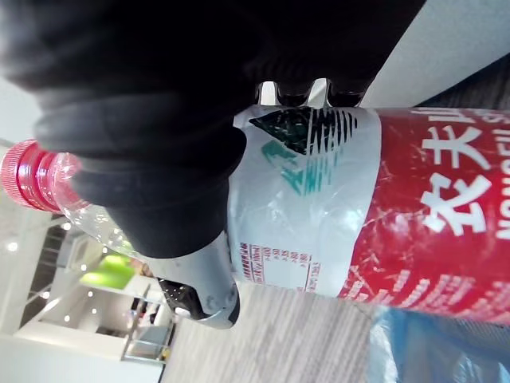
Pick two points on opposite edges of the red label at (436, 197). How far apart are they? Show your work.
Real span ~ 6.5 cm
Opposite edges: (424, 310), (446, 108)
Apparent span = sqrt((446 - 424)**2 + (310 - 108)**2) = 203 px
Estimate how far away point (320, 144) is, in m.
0.072
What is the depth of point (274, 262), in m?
0.085
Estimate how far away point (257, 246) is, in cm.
8.2
